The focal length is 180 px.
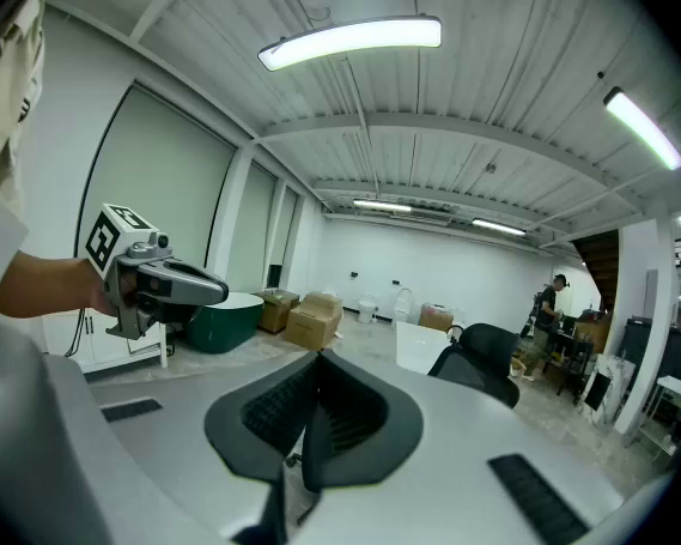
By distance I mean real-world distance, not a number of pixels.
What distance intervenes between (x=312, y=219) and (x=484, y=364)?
14.232 ft

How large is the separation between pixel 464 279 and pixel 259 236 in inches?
193.76

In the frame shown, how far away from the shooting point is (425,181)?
2859 mm

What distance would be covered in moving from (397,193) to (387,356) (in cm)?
287.8

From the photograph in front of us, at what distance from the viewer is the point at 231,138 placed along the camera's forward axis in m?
1.823

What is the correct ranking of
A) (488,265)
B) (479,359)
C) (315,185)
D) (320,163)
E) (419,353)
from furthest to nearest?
1. (488,265)
2. (315,185)
3. (320,163)
4. (419,353)
5. (479,359)

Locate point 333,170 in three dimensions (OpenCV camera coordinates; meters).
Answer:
(-0.113, -1.924, 3.156)

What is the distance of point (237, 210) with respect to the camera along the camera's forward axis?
88.26 inches

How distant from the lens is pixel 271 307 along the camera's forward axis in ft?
8.366

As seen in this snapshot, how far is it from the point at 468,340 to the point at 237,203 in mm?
2844

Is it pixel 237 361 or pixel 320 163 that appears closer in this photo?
pixel 237 361

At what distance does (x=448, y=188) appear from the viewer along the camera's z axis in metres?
2.881

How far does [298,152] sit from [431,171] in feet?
7.179

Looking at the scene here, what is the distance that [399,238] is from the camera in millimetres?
4732

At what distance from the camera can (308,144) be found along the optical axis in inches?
94.30

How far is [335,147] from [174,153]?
2168mm

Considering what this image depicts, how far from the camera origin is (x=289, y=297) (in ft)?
9.580

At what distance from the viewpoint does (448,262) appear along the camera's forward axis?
14.479 ft

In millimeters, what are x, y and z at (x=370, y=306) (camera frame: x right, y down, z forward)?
(721, 804, 4327)

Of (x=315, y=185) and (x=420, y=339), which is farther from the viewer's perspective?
(x=315, y=185)

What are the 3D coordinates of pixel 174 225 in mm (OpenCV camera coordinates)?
(-1918, -533, 1584)

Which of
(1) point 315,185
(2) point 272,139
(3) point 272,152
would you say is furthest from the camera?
(1) point 315,185
